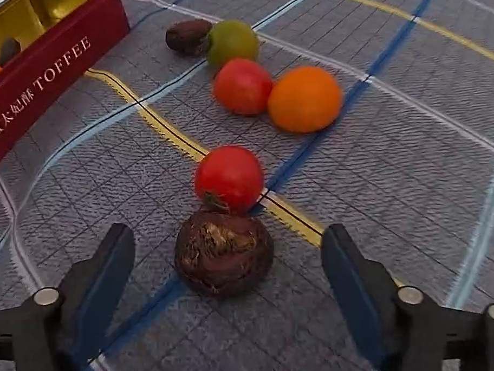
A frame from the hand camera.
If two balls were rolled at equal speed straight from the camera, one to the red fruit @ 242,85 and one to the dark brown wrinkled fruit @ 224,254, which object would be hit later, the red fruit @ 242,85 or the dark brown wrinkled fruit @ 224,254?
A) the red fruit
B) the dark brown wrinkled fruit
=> A)
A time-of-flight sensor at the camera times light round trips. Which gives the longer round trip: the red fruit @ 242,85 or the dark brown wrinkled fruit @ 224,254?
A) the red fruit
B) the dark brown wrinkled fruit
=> A)
